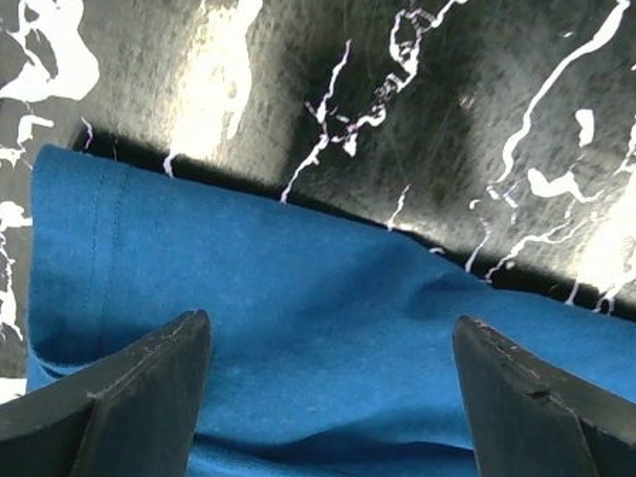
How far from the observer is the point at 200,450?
0.657 feet

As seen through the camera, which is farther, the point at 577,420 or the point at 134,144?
the point at 134,144

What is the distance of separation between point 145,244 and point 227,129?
0.05 meters

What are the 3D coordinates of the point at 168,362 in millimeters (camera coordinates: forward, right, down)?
(115, -31, 26)

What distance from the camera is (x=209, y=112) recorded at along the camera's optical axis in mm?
176

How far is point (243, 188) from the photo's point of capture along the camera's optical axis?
185 mm

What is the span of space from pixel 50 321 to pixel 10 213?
0.04 metres

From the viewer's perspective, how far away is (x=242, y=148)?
18.0 centimetres

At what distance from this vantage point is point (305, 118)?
17.5 centimetres

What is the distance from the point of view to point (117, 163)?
0.562ft

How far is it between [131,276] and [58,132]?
0.05m

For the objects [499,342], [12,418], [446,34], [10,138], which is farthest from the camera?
[10,138]

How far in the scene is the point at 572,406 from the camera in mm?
83

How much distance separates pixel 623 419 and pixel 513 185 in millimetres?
112

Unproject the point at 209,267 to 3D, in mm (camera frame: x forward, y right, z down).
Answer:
(188, -36, 10)

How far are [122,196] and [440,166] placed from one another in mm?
100

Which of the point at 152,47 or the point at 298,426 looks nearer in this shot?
the point at 152,47

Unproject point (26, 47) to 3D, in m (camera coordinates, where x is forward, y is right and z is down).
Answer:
(0.172, -0.088, -0.058)

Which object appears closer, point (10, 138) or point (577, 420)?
point (577, 420)

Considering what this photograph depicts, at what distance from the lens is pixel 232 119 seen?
0.579 ft

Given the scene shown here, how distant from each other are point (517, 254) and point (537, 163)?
0.03 m

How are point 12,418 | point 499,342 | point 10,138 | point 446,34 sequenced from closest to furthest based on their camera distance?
point 12,418
point 499,342
point 446,34
point 10,138

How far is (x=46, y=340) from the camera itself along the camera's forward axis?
0.19 meters
